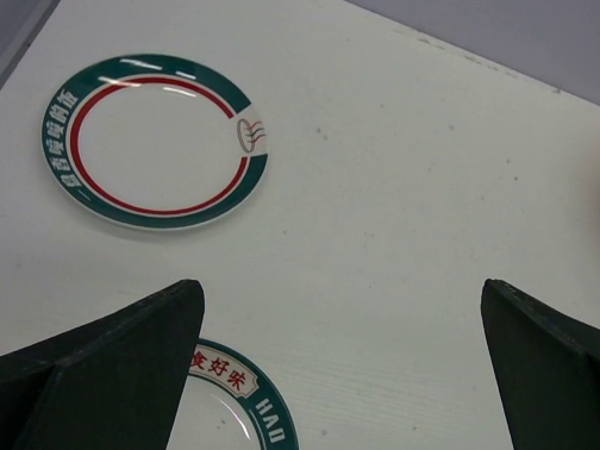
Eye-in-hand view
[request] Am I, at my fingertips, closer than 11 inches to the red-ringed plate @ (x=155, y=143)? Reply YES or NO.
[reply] NO
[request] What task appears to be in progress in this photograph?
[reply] The gripper appears to be positioned for handling plates on the surface, although it is not visibly holding anything and the exact task is unclear.
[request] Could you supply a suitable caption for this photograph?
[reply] Two green-rimmed plates lie on a pale surface beneath a dark two-fingered gripper.
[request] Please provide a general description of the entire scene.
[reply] Two white plates with green rims and printed lettering rest on a pale, slightly marked surface. One plate, which also has a red ring, is at the upper left, while the other is partly hidden at the lower left. Two dark gripper fingers extend into view from the lower left and lower right.
